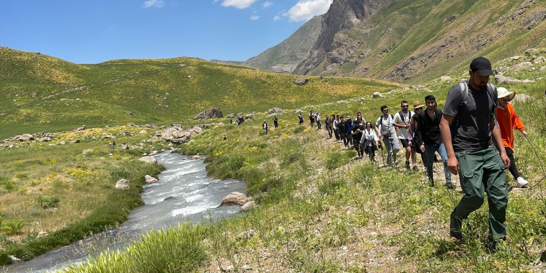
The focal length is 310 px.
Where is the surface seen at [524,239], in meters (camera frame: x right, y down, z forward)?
(3.24, 1.32, 3.97)

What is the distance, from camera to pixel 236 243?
22.9 ft

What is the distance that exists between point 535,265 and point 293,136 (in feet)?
75.5

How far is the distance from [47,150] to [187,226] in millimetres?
37656

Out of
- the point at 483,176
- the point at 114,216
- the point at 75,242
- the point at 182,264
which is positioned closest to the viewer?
the point at 483,176

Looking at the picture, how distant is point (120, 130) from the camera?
168 feet

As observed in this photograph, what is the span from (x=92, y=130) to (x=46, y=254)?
47.3 m

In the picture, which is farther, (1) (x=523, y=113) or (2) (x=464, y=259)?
(1) (x=523, y=113)

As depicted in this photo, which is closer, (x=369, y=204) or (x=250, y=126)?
(x=369, y=204)

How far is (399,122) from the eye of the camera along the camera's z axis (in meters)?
9.80

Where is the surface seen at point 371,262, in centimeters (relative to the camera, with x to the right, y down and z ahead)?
(153, 197, 480)

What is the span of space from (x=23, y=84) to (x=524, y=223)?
102077 millimetres

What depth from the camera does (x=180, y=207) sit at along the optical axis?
47.7 feet

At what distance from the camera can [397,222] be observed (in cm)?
598

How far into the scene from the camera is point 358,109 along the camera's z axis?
29.1m

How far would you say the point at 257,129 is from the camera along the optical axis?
3522 centimetres

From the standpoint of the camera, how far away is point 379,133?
11.0 m

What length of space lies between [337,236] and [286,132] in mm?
22802

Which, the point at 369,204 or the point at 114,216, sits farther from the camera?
the point at 114,216

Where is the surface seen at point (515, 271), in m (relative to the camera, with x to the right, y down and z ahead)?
(2.76, 1.53, 3.51)

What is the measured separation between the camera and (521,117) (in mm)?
11867

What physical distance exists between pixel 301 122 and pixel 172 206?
726 inches

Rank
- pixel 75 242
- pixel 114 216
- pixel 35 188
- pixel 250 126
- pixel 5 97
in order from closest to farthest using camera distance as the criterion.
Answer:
pixel 75 242 < pixel 114 216 < pixel 35 188 < pixel 250 126 < pixel 5 97
